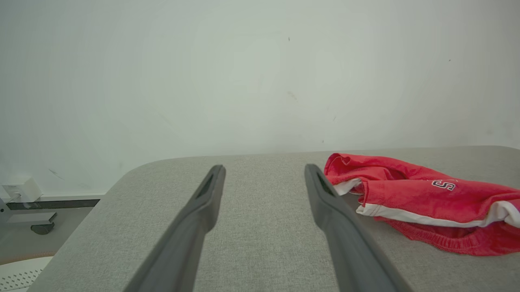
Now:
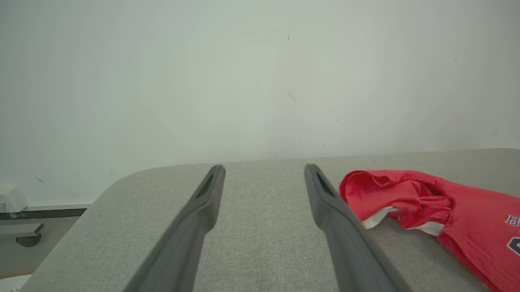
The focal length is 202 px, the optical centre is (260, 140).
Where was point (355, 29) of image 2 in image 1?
[352, 30]
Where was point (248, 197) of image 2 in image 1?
[250, 184]
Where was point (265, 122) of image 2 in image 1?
[266, 118]
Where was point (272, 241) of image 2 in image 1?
[271, 219]
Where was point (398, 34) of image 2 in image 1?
[393, 35]
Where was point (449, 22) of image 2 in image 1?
[443, 24]
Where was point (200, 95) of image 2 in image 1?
[206, 92]
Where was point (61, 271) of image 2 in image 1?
[89, 245]
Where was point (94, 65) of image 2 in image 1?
[106, 64]
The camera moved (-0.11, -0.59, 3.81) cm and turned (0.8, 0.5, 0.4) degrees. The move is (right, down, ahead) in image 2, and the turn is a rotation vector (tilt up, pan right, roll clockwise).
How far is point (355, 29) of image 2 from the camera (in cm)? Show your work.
Match in image 1: (352, 30)
Lens distortion: small
Corrected for the turn = (352, 30) rotated by (-0.8, -0.5, -0.4) degrees = (348, 33)
Parallax in x = 348 - 355 = -7 px, too small to triangulate
Depth by eye ≈ 55.7 cm
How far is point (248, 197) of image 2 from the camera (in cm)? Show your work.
Match in image 1: (250, 184)
Lens distortion: small
Corrected for the turn = (250, 184) rotated by (-0.8, -0.5, -0.4) degrees = (249, 187)
Parallax in y = 187 - 197 = -10 px
Pixels from centre = 187 - 140 = 47 px
Depth = (focal length * move down - pixels from centre * move ahead) / parallax = (202 * (-0.59) - 47 * 3.81) / (-10) = (-119.18 - 179.07) / (-10) = -298.25 / (-10) = 29.8 cm
